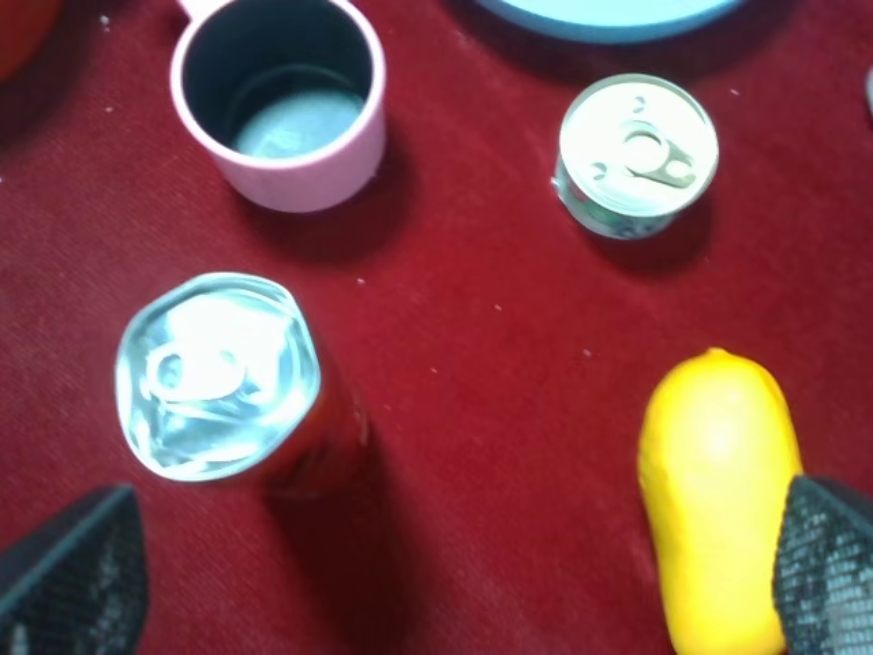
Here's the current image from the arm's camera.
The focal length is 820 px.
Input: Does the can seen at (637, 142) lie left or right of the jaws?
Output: right
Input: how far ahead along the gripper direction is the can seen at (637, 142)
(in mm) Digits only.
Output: 264
